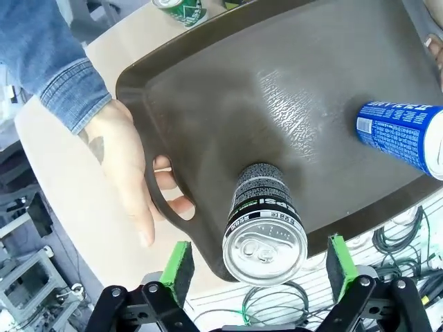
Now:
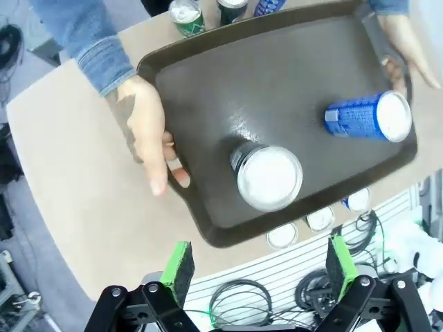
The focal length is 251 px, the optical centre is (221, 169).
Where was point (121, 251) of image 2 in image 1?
[143, 258]
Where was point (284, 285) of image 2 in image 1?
[321, 284]
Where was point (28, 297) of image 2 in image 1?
[71, 289]
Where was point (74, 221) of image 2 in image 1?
[93, 230]
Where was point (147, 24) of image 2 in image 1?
[142, 12]
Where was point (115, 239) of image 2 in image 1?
[135, 247]
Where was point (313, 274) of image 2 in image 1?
hidden
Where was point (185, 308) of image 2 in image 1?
[216, 307]
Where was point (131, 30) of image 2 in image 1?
[126, 23]
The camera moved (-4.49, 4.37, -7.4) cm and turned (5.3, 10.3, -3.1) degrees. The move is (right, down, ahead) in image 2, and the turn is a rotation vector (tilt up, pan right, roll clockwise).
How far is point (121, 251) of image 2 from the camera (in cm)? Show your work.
Match in image 1: (143, 258)
Lens distortion: too large to triangulate
Depth ≈ 55.0 cm
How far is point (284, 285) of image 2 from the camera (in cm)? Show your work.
Match in image 1: (321, 284)
Lens distortion: too large to triangulate
Depth ≈ 75.8 cm
